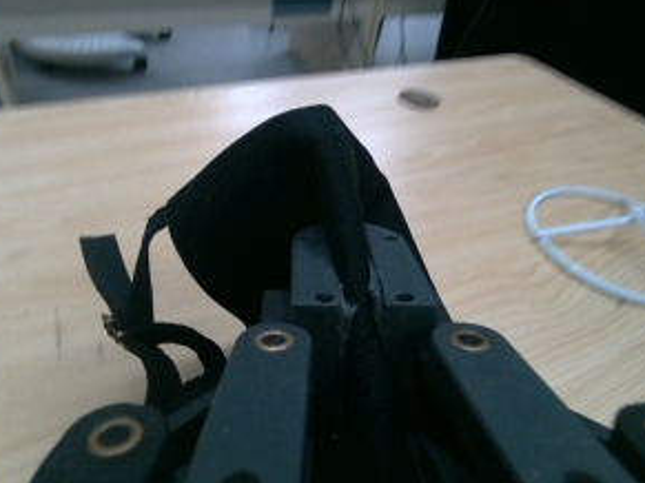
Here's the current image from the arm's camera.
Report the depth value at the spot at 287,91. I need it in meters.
approximately 0.527 m

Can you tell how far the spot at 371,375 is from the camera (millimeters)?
approximately 79 mm

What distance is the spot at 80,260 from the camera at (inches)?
approximately 11.9 in

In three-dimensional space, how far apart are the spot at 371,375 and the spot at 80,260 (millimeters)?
approximately 279 mm

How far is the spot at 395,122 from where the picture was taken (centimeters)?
approximately 50.5 cm

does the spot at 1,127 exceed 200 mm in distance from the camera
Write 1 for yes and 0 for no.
1

